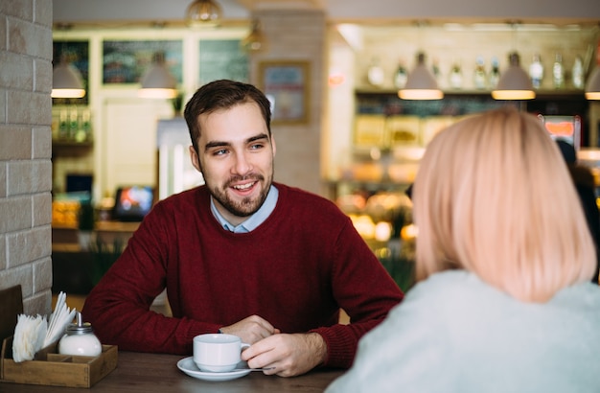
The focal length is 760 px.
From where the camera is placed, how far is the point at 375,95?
8.77 metres

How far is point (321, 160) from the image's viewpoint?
693cm

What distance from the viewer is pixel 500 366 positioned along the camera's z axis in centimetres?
112

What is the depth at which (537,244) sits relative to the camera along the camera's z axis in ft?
3.70

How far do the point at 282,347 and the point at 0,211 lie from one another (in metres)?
0.78

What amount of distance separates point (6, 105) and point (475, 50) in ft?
23.9

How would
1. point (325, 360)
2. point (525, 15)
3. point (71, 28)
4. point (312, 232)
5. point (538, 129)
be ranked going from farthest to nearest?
point (71, 28), point (525, 15), point (312, 232), point (325, 360), point (538, 129)

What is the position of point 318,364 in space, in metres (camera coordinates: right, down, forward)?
(0.04, 0.38, 1.75)

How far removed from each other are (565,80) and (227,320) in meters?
7.17

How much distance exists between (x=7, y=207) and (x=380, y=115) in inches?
281

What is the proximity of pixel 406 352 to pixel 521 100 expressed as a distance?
801cm

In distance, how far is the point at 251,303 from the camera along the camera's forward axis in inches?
82.5

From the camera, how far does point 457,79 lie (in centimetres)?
848

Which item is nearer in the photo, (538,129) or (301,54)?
(538,129)

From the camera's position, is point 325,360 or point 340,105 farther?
point 340,105

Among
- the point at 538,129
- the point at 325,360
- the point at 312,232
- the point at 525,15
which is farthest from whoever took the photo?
the point at 525,15

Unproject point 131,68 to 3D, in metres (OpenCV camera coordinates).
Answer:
(-1.87, -1.42, 8.49)

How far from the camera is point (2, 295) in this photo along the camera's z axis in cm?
181

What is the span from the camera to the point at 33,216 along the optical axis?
1.99 meters

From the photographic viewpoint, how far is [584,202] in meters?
3.00

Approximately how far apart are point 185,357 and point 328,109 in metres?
5.63

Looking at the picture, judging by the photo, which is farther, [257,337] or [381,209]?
[381,209]

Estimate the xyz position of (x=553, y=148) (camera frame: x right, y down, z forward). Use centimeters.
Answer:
(39, -7, 118)
